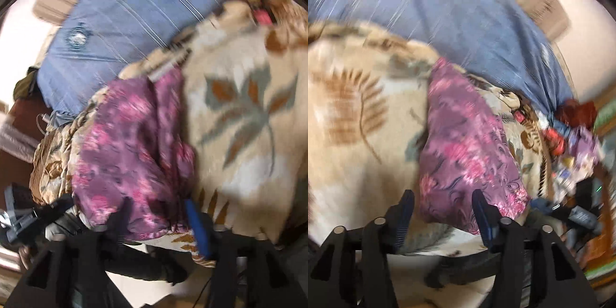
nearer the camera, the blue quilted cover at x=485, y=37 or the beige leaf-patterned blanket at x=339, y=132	the beige leaf-patterned blanket
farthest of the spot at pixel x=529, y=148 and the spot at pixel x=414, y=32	the spot at pixel x=529, y=148
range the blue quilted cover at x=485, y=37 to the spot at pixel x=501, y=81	7.5 in
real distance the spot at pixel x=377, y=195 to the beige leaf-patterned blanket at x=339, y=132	3.6 in
